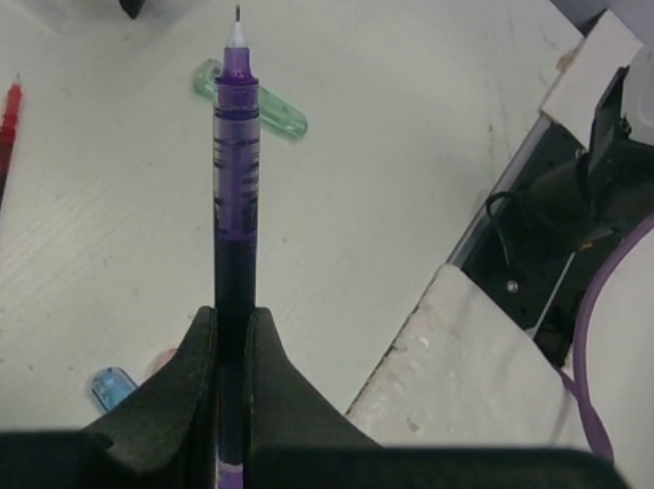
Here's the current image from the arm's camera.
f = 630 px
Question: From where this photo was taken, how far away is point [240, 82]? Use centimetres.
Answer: Roughly 12.1 cm.

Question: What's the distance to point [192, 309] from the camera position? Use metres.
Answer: Around 0.370 m.

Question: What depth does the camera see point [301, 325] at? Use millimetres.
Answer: Maybe 402 mm.

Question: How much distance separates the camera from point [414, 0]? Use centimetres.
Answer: It's 55.9 cm away.

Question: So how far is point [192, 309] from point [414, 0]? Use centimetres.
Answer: Best guess: 35.4 cm.

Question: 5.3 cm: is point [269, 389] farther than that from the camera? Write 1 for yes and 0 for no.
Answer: 1

